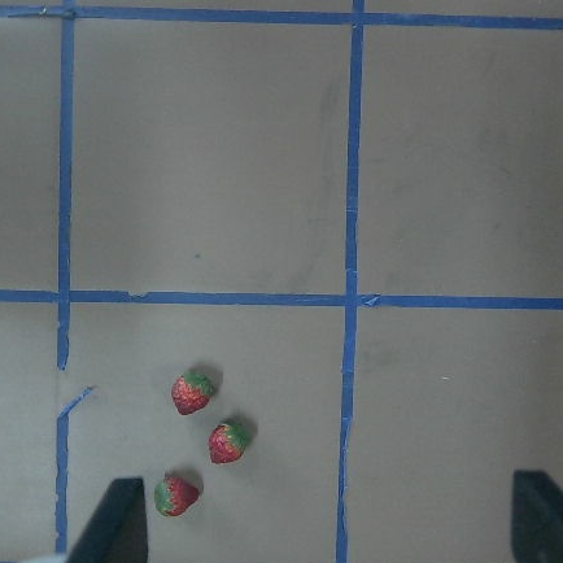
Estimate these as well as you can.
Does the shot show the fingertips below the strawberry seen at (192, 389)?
Yes.
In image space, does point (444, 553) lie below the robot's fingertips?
Yes.
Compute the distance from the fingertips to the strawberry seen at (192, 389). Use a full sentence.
The strawberry seen at (192, 389) sits 33.8 cm from the gripper's fingertips.
